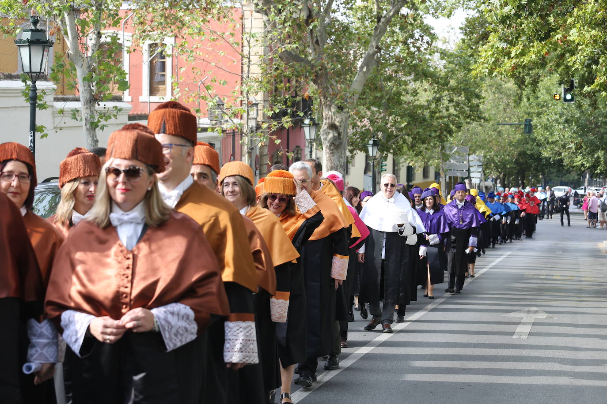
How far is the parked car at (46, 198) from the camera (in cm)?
842.2
